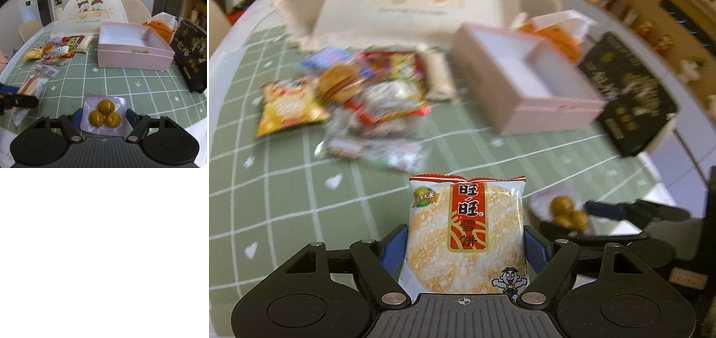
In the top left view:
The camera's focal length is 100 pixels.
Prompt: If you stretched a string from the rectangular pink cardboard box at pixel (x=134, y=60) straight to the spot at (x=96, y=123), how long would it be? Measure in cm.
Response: 16.9 cm.

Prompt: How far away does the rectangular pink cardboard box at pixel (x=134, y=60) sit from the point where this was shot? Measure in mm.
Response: 218 mm.

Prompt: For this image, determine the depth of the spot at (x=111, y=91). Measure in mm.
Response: 194 mm.

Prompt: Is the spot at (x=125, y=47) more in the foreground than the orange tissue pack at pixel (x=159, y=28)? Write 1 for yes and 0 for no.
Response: 1

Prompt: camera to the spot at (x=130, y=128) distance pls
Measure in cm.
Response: 13.3 cm.

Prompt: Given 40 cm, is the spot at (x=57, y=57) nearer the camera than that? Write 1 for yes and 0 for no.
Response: 1

